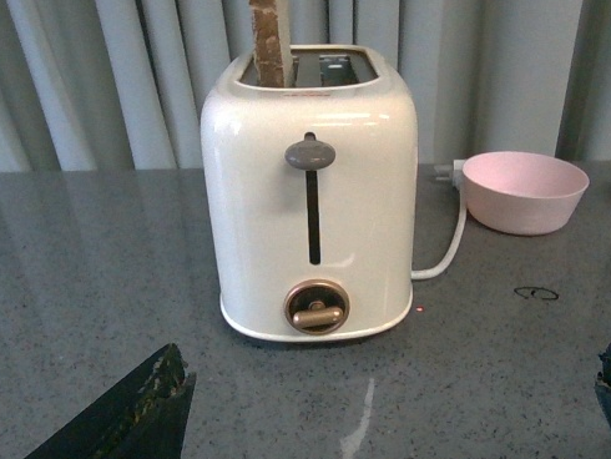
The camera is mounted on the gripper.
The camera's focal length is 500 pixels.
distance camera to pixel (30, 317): 0.372m
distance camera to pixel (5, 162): 0.641m
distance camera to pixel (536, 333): 0.328m
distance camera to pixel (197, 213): 0.520m
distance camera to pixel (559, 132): 0.605m
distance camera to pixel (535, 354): 0.310m
